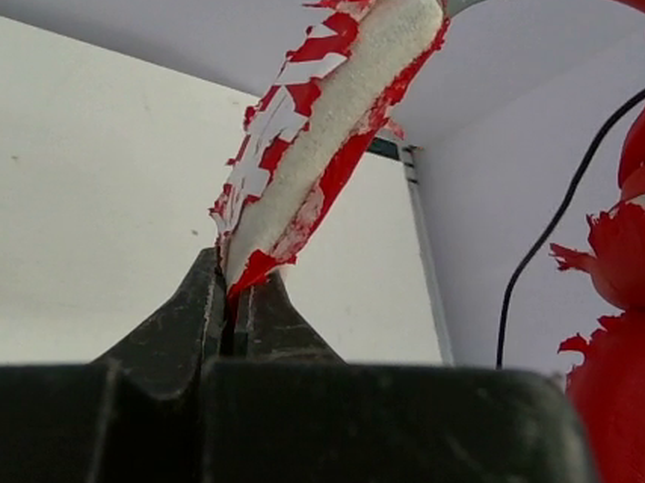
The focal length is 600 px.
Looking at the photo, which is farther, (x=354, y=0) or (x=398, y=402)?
(x=354, y=0)

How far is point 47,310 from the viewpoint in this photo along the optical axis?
53.6 cm

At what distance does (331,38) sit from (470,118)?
0.888 m

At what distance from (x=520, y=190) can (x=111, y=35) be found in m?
0.604

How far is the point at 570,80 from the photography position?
2.779 ft

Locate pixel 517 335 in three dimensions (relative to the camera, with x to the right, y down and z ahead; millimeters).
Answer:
(271, 131, 871)

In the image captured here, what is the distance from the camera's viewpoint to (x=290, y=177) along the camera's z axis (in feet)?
0.350

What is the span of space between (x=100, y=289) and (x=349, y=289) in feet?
1.115

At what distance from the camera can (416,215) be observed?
96.4 centimetres

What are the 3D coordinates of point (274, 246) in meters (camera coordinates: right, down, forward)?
(-0.009, 0.001, 0.111)

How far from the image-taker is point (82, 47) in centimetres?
64.8

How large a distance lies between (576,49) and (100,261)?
2.194 feet

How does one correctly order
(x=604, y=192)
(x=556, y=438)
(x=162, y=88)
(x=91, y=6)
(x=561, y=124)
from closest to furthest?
(x=556, y=438)
(x=91, y=6)
(x=162, y=88)
(x=604, y=192)
(x=561, y=124)

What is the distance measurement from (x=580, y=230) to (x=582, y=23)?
0.873 ft

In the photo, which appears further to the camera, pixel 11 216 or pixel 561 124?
pixel 561 124

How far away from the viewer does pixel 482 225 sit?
932 millimetres

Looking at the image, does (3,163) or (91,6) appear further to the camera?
(91,6)

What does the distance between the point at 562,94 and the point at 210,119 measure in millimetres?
496

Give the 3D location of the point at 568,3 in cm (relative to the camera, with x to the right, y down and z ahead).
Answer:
(29.4, -28.5, 71.9)

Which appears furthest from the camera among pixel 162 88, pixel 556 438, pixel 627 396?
pixel 162 88

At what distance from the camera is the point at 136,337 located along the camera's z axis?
3.59 inches

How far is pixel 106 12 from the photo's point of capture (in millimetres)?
624

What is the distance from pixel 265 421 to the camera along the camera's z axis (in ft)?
0.109
